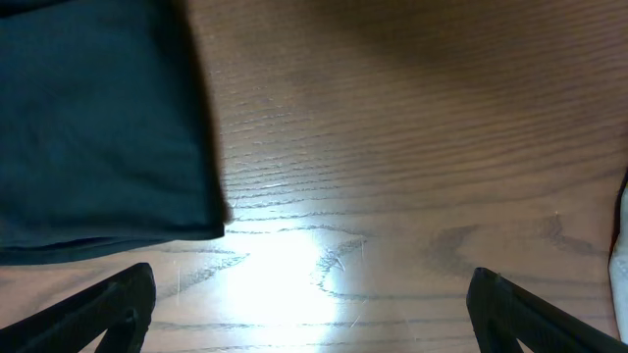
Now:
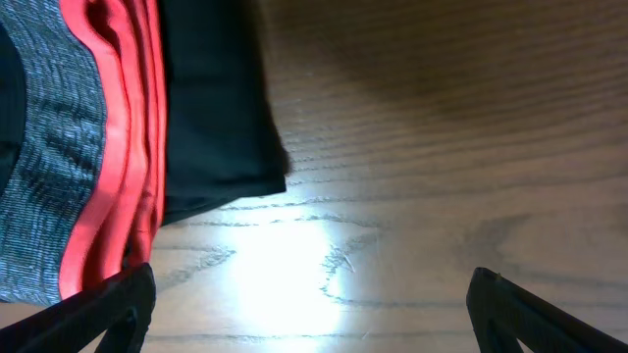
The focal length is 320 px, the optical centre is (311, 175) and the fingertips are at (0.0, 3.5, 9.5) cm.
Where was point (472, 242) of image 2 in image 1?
[436, 247]
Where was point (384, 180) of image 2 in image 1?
[367, 198]
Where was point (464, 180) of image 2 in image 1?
[428, 198]
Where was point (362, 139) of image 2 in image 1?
[351, 167]
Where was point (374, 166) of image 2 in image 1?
[359, 187]
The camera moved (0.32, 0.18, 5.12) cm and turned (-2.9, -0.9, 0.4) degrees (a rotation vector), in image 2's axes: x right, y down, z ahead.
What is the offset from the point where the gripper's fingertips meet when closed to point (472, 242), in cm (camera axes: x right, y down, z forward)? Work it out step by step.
Same point in image 1: (436, 247)
Lens distortion: small
Without the rotation = (436, 247) rotated by (2.9, 0.9, -0.4) degrees = (441, 230)
Parallax in x = 441 - 472 = -31 px
Pixels from centre = 441 - 311 = 130 px
Depth = (focal length · move right - pixels from centre · move ahead) / parallax = (320 · 0.32 - 130 · 5.12) / (-31) = (102.4 - 665.6) / (-31) = -563.2 / (-31) = 18.2 cm
Right of the camera ≈ 9.3 cm
Down from the camera ≈ 3.9 cm
Offset = (right, down, depth) - fingertips = (9.3, 3.9, 18.2) - (0.0, 3.5, 9.5) = (9.3, 0.4, 8.7) cm
Between the fingers? no
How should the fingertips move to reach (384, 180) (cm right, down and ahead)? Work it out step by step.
Same point in image 1: (367, 198)
Lens distortion: small
Without the rotation = (367, 198) rotated by (2.9, 0.9, -0.4) degrees = (372, 181)
Parallax in x = 372 - 384 = -12 px
Pixels from centre = 372 - 311 = 61 px
Depth = (focal length · move right - pixels from centre · move ahead) / parallax = (320 · 0.32 - 61 · 5.12) / (-12) = (102.4 - 312.32) / (-12) = -209.92 / (-12) = 17.5 cm
Right of the camera = (x - centre x) · depth / focal length = (384 - 311) · 17.5 / 320 = 4.0 cm
Down from the camera = (y - centre y) · depth / focal length = (180 - 175) · 17.5 / 320 = 0.3 cm
Offset = (right, down, depth) - fingertips = (4.0, 0.3, 17.5) - (0.0, 3.5, 9.5) = (4.0, -3.2, 8.0) cm
Between the fingers? no
